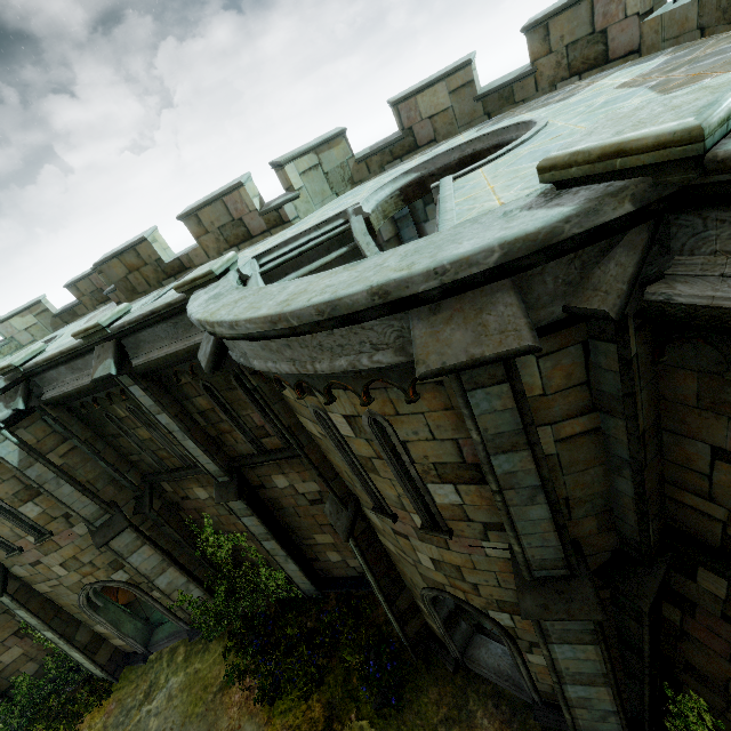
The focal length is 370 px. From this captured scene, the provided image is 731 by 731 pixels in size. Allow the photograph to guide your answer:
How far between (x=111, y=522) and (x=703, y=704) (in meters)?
14.0

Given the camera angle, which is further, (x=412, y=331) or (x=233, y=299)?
(x=233, y=299)

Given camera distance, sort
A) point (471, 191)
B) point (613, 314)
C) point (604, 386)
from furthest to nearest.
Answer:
point (471, 191) → point (604, 386) → point (613, 314)

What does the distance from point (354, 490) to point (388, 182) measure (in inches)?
260

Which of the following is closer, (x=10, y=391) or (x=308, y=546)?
(x=10, y=391)

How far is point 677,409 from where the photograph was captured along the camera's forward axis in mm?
3521

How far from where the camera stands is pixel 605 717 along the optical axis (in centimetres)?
611

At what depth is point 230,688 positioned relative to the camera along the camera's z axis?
437 inches

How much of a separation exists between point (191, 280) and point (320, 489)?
6.36m

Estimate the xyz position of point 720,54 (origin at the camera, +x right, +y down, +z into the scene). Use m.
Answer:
(4.38, -3.85, 4.52)

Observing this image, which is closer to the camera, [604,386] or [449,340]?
[449,340]

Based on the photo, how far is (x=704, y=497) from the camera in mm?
3920

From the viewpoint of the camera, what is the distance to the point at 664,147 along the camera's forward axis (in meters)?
2.06

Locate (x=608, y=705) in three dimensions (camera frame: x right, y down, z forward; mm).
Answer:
(3927, 5498, 5914)

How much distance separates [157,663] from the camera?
13.0 metres

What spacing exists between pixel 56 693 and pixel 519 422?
20.1 metres

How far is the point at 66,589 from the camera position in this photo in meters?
11.6

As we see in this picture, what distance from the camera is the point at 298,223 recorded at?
9.48 metres

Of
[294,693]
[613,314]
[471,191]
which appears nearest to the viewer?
[613,314]

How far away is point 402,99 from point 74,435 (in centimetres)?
1280

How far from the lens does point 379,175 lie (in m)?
10.3

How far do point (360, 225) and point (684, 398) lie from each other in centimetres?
556

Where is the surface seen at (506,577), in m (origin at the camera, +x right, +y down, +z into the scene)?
(2.23, 3.35, 5.78)
